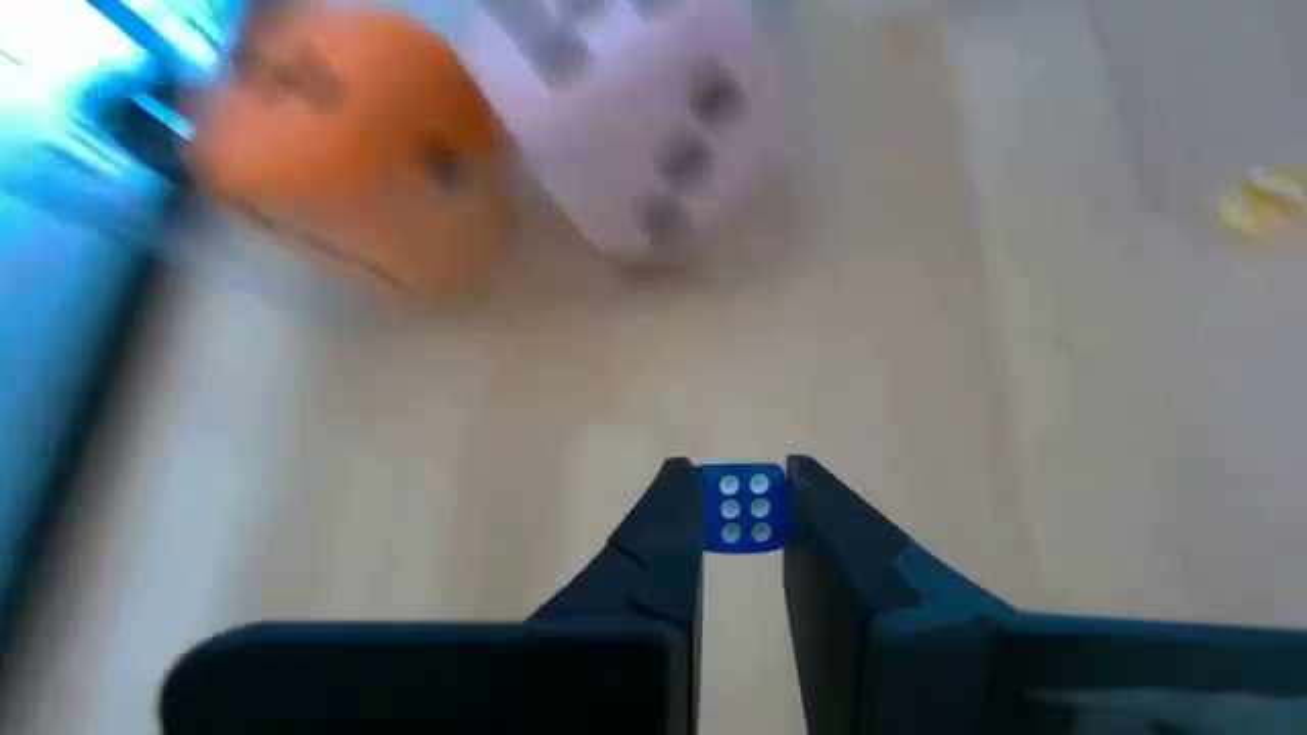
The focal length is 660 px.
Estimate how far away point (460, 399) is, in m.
0.249
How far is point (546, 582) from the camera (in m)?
0.210
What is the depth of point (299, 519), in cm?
25.2
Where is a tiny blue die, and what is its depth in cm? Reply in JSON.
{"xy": [746, 507], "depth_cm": 9.7}
